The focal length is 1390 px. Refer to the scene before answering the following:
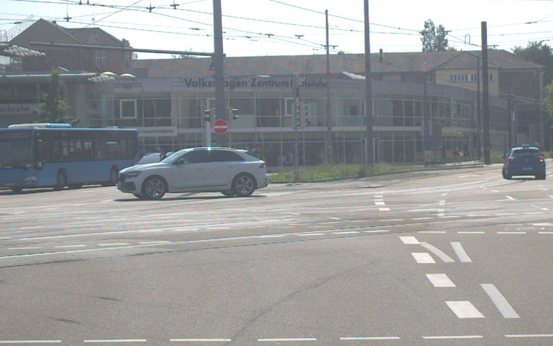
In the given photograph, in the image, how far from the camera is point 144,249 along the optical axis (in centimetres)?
2090

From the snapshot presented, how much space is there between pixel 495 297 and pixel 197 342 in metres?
4.54

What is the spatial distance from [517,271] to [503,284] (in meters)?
1.68

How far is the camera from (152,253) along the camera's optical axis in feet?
66.4

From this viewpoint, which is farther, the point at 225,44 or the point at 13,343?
the point at 225,44

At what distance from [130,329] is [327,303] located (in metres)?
2.77

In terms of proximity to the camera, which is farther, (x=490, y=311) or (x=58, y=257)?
(x=58, y=257)

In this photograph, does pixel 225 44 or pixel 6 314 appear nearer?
pixel 6 314

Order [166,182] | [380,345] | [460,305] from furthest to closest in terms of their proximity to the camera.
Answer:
[166,182], [460,305], [380,345]

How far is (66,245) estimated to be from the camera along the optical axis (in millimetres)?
22450

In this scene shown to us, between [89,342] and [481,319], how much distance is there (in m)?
3.75

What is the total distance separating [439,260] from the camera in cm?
1907

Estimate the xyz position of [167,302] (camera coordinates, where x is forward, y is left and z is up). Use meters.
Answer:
(14.35, 1.13, -1.32)

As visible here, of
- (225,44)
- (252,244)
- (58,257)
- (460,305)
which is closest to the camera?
(460,305)

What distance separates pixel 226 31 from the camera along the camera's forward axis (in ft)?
184

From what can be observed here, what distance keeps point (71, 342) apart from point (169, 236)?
41.8ft

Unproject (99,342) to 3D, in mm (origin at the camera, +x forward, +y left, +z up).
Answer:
(11394, 1441, -1376)

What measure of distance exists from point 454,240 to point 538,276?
5089 millimetres

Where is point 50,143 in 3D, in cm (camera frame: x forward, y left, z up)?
(6157, 998, 128)

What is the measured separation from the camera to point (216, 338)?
1173 centimetres

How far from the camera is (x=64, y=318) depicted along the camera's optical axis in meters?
13.1

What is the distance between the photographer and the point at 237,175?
45746 mm

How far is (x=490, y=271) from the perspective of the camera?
58.3 feet
